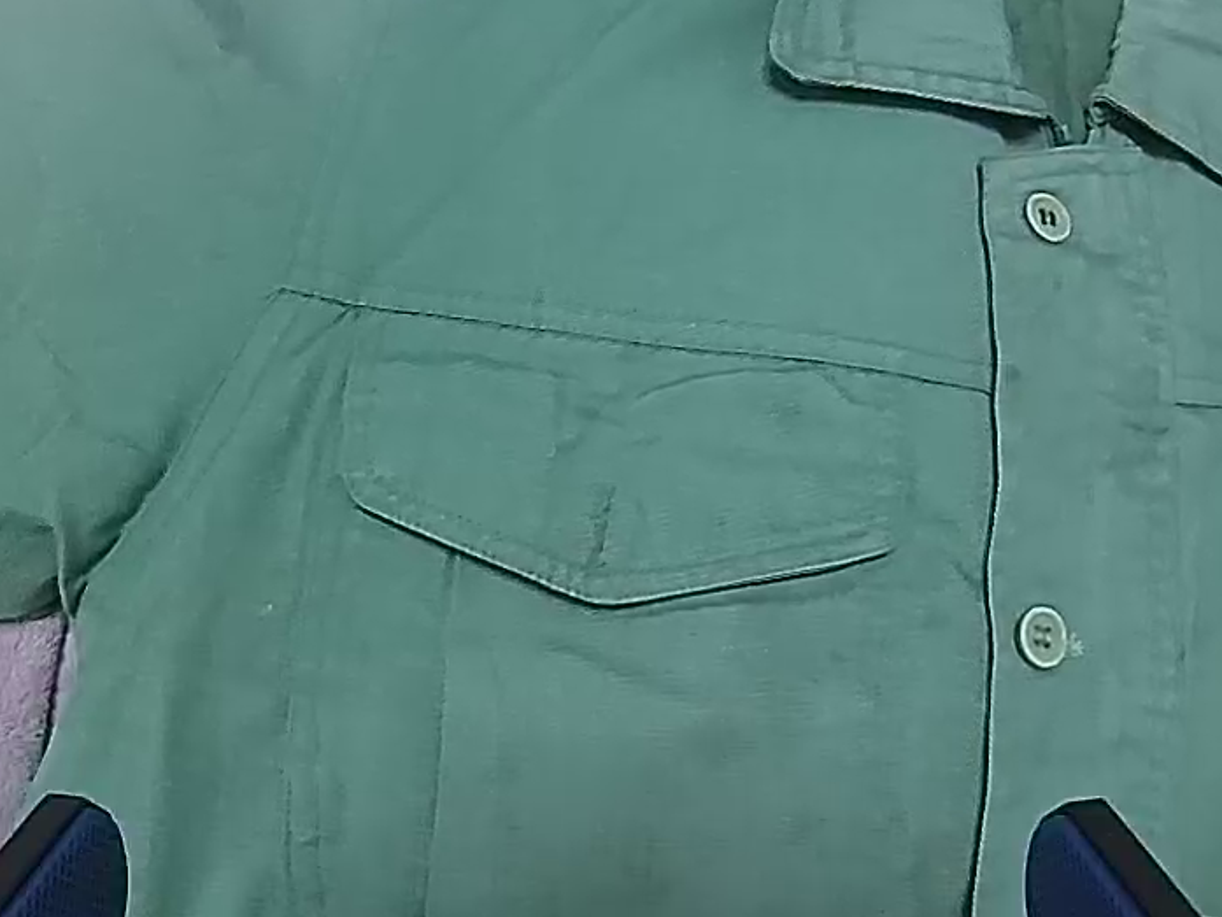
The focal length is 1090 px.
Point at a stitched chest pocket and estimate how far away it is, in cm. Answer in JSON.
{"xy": [593, 716], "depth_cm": 22.2}
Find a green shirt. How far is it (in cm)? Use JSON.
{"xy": [642, 391], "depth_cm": 24.0}
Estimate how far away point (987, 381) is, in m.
0.242
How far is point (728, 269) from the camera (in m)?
0.248
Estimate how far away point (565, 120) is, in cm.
25.6
